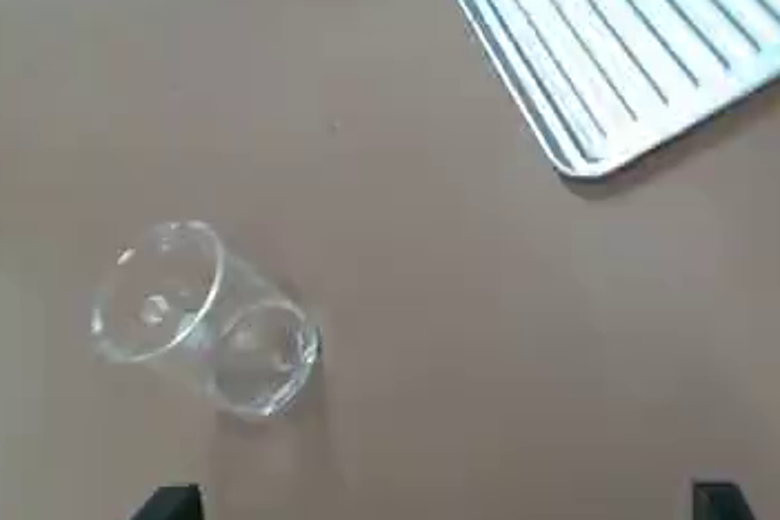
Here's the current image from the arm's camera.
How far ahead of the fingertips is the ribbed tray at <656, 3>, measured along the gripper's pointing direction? It's 40.0 centimetres.
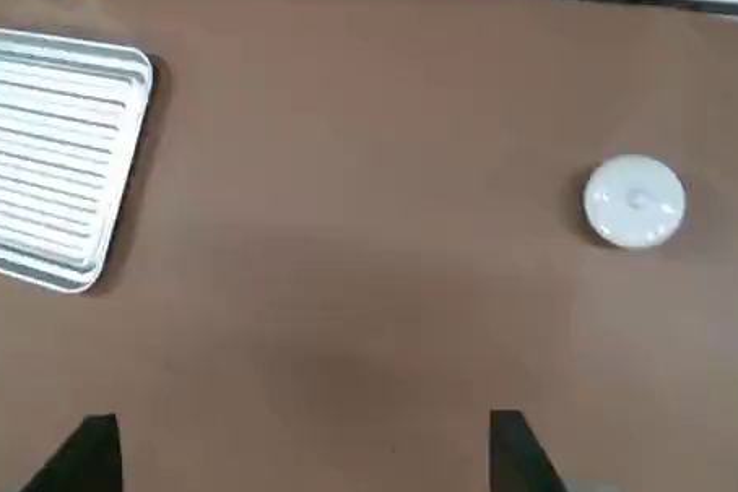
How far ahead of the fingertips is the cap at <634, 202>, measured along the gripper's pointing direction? It's 19.1 centimetres.
